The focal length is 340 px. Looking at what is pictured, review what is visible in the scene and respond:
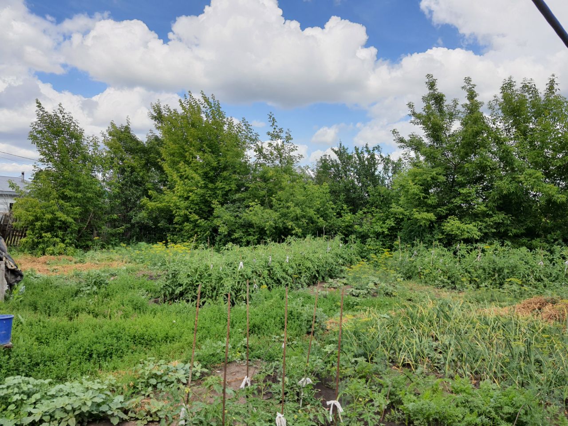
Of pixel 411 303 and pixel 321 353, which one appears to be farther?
pixel 411 303

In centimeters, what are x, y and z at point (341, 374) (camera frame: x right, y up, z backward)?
(51, -146, -309)

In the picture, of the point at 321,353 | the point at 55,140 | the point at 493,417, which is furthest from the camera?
the point at 55,140

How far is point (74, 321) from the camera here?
14.3 feet

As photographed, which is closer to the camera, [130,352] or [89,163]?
[130,352]

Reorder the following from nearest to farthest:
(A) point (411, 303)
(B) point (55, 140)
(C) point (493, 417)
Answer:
(C) point (493, 417)
(A) point (411, 303)
(B) point (55, 140)

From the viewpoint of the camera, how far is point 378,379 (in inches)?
114

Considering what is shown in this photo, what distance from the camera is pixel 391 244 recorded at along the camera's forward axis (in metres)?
11.7

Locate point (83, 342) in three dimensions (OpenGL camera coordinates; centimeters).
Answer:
(-217, -140, -369)

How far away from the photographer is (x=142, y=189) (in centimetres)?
1634

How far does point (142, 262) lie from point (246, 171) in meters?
5.57

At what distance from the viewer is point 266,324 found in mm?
4465

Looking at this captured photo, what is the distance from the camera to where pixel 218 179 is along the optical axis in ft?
46.0

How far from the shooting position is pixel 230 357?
3609 millimetres

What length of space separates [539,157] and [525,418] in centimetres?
905

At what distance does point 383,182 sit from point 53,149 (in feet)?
39.6

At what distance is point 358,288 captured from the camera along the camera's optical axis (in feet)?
22.3

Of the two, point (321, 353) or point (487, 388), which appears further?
point (321, 353)

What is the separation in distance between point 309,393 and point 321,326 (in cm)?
162

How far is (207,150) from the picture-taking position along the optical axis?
1421 centimetres

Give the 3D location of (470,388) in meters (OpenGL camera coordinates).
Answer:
(1.42, -1.34, -2.61)

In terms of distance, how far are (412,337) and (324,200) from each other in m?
8.58

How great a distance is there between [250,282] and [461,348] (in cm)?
331
